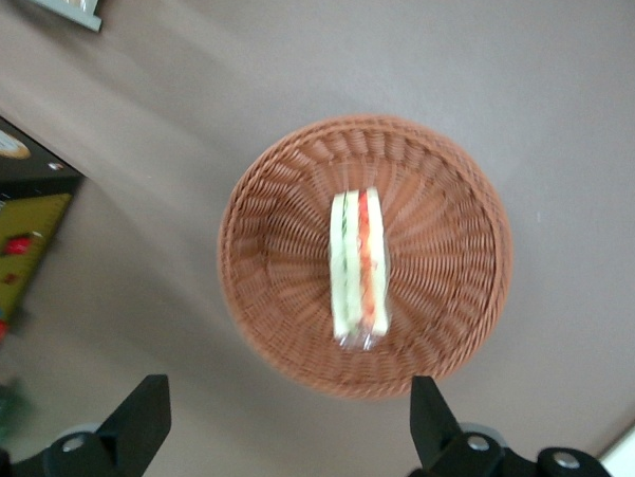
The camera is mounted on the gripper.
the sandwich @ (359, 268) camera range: 37 centimeters
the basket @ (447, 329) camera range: 43 centimeters
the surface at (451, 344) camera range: 42 centimeters
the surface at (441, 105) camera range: 42 centimeters
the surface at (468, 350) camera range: 41 centimeters
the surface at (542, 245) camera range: 43 centimeters
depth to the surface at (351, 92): 43 centimeters
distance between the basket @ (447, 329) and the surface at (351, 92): 27 centimeters
